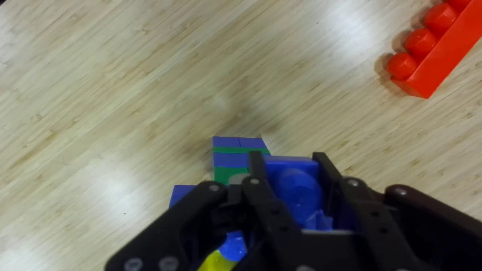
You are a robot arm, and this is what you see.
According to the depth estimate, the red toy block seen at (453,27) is 0.300m from the camera.
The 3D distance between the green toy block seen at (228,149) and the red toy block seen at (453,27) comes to 0.279m.
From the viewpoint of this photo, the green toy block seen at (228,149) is 0.304m away.
